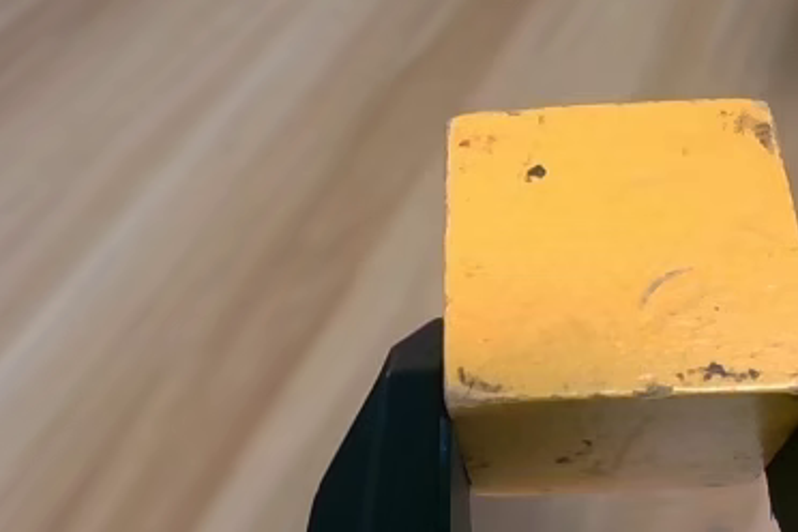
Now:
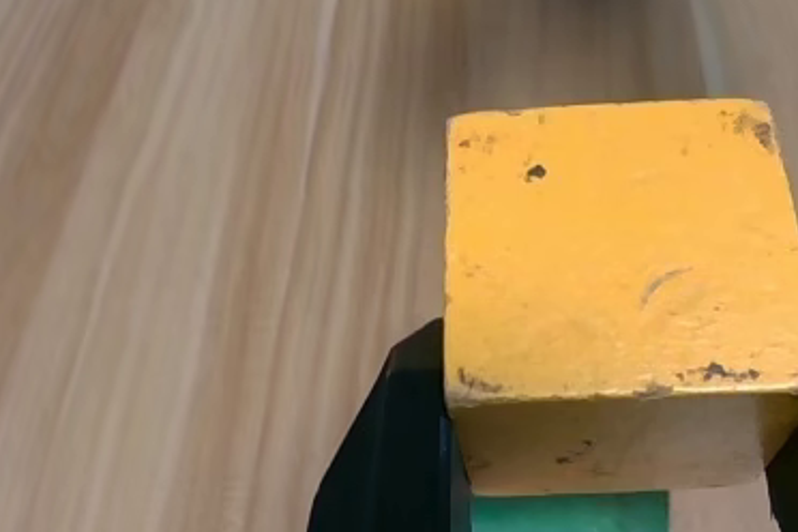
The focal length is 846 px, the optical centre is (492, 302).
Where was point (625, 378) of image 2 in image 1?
moved
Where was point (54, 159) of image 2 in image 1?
[495, 10]
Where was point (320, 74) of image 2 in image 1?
[731, 4]
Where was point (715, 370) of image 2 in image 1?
moved
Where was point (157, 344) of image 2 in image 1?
hidden
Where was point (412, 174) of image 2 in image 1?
out of view
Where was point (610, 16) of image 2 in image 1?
out of view
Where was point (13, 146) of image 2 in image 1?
out of view
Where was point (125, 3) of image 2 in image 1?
out of view
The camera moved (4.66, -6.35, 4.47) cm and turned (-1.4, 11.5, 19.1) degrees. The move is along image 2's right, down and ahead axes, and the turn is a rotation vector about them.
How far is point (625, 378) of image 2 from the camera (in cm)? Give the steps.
Match in image 1: it moved, so can't triangulate
Estimated depth ≈ 9.2 cm
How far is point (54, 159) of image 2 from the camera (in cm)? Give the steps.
Match in image 1: (495, 10)
Lens distortion: small
With the camera's turn undone = (495, 10) rotated by (1.4, -11.5, -19.1) degrees = (221, 22)
Disparity in x = 221 − 54 = 167 px
Pixels from centre = 221 − 492 = -271 px
Depth = (focal length × move right − pixels from centre × move ahead) / disparity = (846 × 4.66 − (-271) × 4.47) / 167 = (3942.36 − (-1211.37)) / 167 = 5153.73 / 167 = 30.9 cm
